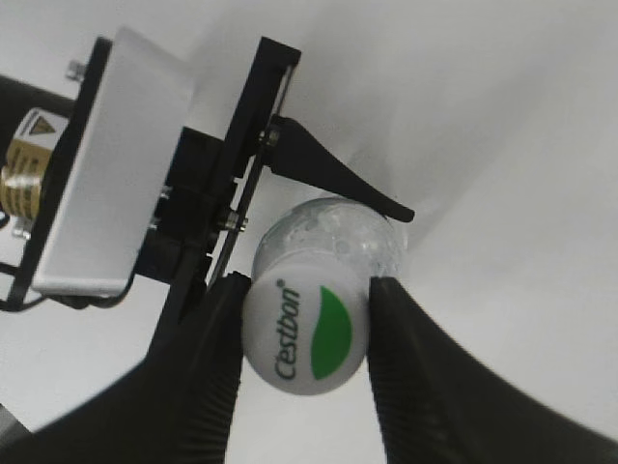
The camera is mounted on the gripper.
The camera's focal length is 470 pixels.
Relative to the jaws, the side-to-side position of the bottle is 3 mm right.
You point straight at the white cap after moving 0 mm left and 1 mm up.
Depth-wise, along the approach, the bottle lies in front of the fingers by 9 mm.
